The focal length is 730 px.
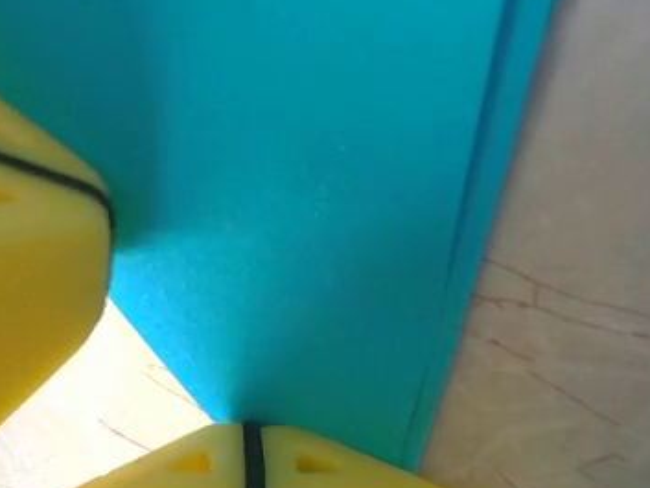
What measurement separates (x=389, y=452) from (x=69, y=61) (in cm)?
5.4

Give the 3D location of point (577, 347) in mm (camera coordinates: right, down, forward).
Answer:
(21, 8, 64)

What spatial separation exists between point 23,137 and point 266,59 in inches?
1.08

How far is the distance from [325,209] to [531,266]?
1.8cm

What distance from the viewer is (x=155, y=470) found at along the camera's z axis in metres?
0.077

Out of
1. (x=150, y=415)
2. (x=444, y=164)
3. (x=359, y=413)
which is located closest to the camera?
(x=444, y=164)

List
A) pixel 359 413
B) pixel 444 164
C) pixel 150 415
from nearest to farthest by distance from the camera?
pixel 444 164 < pixel 359 413 < pixel 150 415

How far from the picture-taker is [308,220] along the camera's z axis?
0.223ft

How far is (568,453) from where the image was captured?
70mm

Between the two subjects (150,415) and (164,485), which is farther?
(150,415)

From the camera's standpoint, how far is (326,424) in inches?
3.28

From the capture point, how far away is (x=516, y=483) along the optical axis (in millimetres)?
76

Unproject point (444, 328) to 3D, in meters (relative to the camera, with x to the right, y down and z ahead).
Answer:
(0.011, 0.008, 0.068)

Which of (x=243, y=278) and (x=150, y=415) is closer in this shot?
(x=243, y=278)

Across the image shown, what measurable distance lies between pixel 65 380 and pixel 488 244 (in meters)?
0.081

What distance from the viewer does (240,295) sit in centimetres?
7.9

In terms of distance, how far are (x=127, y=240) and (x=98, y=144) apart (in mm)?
13

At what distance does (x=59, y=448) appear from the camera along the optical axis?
0.431 ft

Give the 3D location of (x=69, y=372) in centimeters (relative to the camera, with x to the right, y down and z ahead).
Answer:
(-4.1, 2.1, 11.5)

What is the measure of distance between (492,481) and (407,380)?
14mm

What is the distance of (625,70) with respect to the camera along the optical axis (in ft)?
0.165

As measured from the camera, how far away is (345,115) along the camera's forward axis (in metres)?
0.060

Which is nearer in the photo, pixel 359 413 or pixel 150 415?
pixel 359 413
